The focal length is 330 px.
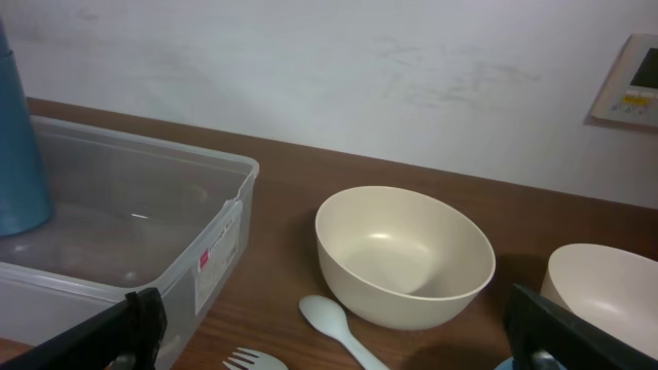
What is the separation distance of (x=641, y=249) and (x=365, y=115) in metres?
0.46

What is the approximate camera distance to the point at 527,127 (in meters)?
0.57

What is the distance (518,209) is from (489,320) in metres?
0.28

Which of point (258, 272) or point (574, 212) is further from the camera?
point (574, 212)

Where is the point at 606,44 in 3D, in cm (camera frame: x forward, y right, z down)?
(49.9, 42.3, -21.0)

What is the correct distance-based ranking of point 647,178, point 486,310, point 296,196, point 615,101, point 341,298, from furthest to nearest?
1. point 647,178
2. point 615,101
3. point 296,196
4. point 486,310
5. point 341,298

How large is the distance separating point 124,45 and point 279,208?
0.45 m

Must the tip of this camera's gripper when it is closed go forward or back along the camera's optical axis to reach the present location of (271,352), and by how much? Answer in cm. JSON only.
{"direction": "forward", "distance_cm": 16.8}

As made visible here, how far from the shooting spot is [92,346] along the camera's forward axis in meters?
0.07

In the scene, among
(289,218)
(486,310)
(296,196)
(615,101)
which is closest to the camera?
(486,310)

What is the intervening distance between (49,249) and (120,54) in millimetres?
438

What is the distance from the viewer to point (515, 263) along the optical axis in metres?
0.41

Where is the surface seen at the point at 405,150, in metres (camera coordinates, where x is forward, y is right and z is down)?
(0.623, 0.148, -0.062)

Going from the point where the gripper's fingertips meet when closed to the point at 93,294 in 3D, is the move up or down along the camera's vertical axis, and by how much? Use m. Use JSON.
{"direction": "down", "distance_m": 0.026}

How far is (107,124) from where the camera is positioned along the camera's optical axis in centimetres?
61.3

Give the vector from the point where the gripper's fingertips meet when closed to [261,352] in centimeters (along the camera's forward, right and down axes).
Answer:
(16.7, -5.1, 9.8)

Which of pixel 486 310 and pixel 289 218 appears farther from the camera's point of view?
pixel 289 218

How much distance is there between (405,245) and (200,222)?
9.27 inches

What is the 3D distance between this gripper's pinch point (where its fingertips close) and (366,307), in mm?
192

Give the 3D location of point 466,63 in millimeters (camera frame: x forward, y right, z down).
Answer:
(539, 228, -196)

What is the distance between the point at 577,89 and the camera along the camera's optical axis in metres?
0.53

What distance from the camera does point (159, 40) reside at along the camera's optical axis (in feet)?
1.96

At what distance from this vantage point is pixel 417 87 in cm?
56.8

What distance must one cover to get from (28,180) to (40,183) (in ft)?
0.05

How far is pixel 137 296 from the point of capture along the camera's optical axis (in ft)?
0.28

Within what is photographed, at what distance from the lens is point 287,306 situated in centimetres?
30.3

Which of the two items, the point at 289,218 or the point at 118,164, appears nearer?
the point at 118,164
